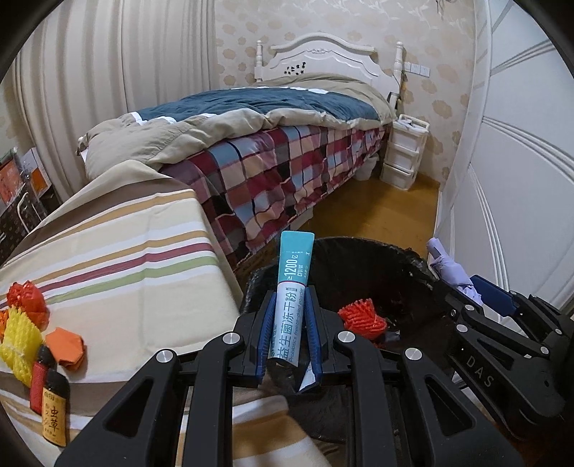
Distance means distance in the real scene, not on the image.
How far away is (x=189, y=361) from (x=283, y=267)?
0.074m

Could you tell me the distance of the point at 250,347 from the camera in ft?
0.249

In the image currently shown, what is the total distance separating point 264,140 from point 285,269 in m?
0.527

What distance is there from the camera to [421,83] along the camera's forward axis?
4.019 ft

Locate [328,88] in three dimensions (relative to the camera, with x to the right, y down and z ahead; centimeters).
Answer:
(30.4, -114.5, 134.3)

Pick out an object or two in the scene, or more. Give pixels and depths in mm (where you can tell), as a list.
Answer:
- orange scrap (70,347)
- teal-and-white powder sachet (292,287): 119 mm
- yellow foam net (20,345)
- small dark bottle (56,406)
- checked quilt (273,172): 629 mm
- red foam fruit net (362,318)

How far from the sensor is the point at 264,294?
25.1 centimetres

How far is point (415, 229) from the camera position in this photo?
1.254m

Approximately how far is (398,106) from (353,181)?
85.3 centimetres

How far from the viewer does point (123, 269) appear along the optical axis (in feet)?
0.568

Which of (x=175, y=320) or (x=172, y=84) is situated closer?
(x=175, y=320)

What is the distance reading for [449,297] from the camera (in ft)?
0.393

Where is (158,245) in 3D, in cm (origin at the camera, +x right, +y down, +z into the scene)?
(-13.3, 0.5, 19.8)

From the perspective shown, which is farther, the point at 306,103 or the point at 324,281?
the point at 306,103

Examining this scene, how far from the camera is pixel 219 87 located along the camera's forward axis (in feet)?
6.471

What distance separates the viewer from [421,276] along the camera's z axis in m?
0.269

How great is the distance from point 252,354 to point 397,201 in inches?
64.94

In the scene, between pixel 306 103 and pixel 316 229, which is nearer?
pixel 306 103
